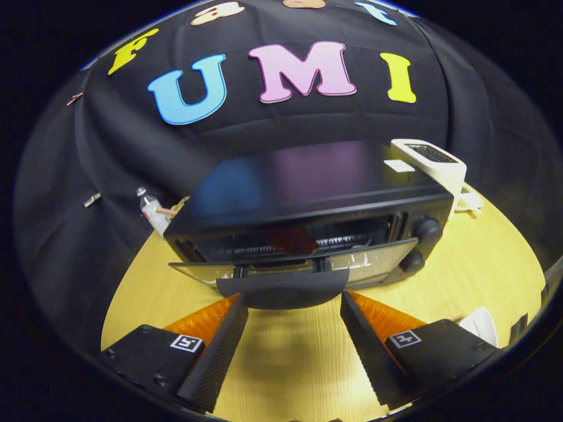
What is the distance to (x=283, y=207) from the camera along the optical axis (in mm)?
181

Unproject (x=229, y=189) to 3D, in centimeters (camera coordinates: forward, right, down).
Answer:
(23.9, -6.7, -3.2)

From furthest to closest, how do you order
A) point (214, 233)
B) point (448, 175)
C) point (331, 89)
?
point (331, 89)
point (448, 175)
point (214, 233)

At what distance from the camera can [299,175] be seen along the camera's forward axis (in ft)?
0.761

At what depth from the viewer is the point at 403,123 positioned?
61.0 cm

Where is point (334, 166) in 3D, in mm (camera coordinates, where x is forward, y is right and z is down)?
(237, 68, -67)

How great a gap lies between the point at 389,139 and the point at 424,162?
0.469m

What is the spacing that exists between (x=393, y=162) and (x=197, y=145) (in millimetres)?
659

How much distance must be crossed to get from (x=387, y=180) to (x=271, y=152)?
22.7cm

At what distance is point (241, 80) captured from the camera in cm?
51.6

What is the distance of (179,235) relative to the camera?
0.193m

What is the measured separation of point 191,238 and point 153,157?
0.640 metres

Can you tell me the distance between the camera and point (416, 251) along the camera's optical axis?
7.61 inches

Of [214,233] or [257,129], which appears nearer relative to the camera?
[214,233]

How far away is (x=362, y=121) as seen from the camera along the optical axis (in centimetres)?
61.6

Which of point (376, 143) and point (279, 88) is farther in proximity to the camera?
point (279, 88)

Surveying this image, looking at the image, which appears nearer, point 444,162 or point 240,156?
point 444,162

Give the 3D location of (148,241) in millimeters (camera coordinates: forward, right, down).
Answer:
(514, -440, 107)

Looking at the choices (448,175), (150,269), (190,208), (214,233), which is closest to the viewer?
(214,233)

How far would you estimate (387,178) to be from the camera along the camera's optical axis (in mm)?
188

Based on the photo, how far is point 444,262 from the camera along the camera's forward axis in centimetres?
24.9

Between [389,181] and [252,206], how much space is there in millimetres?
148

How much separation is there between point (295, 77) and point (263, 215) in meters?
0.654
